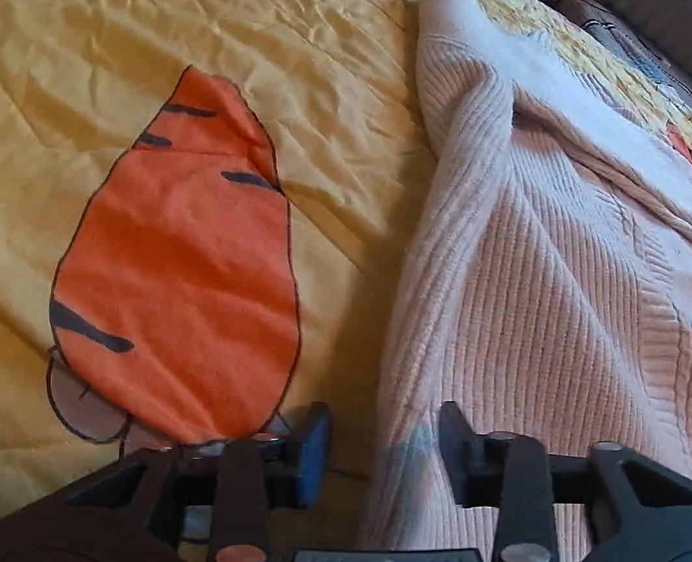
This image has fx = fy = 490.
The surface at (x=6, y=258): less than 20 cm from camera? Yes
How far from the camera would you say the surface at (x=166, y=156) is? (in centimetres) 18.4 cm
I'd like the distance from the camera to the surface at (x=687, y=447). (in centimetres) 20.8 cm
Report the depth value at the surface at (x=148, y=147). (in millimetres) 183 mm
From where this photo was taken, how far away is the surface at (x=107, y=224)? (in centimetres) 15.8 cm
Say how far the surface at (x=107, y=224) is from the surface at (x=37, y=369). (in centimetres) 5.8 cm
